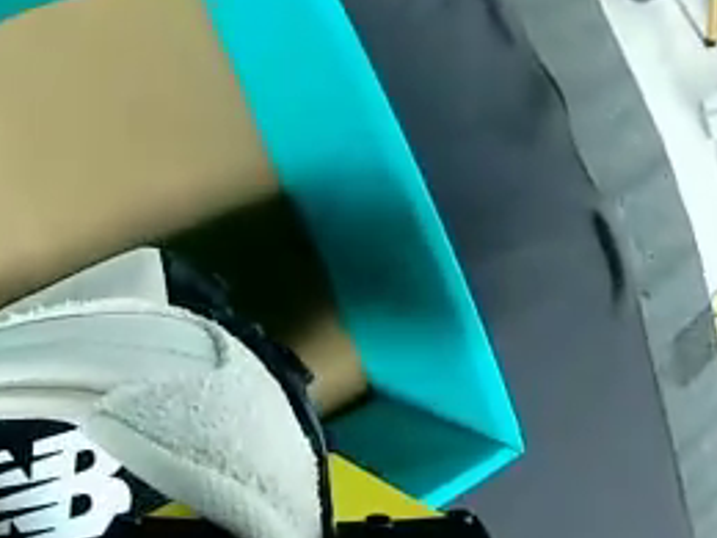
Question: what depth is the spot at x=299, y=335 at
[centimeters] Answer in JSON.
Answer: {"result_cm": 31.4}

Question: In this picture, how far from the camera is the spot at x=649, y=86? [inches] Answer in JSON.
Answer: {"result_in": 58.4}

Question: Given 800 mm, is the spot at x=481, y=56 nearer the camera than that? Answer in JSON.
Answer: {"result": true}

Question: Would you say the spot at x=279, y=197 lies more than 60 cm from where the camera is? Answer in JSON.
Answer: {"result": false}

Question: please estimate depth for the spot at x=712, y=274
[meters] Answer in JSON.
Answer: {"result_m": 1.540}

